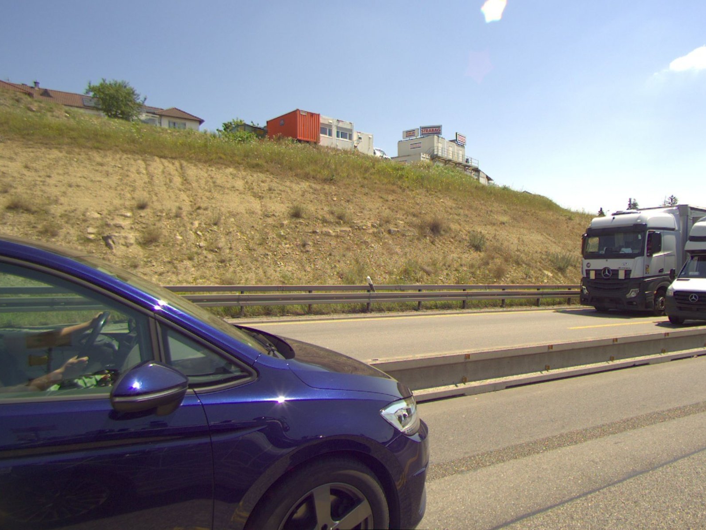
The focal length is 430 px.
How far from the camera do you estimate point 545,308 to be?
51.2 ft

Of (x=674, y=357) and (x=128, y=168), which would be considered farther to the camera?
(x=128, y=168)

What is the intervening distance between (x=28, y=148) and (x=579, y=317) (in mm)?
22755

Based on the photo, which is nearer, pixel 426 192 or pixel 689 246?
pixel 689 246

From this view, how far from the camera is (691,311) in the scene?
468 inches

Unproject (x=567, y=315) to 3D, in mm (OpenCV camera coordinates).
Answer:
(6907, 1563, 13541)

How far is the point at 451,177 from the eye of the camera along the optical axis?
107 ft

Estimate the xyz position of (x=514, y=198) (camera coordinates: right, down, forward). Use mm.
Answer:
(12775, -5021, 33625)

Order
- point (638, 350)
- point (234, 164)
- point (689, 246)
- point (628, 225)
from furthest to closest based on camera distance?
point (234, 164) → point (628, 225) → point (689, 246) → point (638, 350)

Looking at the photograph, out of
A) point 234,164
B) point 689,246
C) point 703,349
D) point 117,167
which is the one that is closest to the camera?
point 703,349

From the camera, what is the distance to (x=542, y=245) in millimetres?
27726

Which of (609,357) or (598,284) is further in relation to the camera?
(598,284)

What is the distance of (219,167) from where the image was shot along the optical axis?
76.8 feet

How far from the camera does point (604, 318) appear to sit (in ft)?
42.1

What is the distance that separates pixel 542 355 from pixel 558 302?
43.1ft

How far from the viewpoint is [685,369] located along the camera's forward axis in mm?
6327

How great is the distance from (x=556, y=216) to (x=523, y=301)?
63.9 ft

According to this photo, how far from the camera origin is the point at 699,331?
7.90 m

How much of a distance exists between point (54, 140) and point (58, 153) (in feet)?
4.38

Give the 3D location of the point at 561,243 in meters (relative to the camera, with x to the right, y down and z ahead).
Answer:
(14.42, -1.47, 29.20)

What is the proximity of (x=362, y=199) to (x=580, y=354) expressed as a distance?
19.9 metres

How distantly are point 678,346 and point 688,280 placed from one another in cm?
632

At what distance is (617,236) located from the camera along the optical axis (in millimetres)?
16723
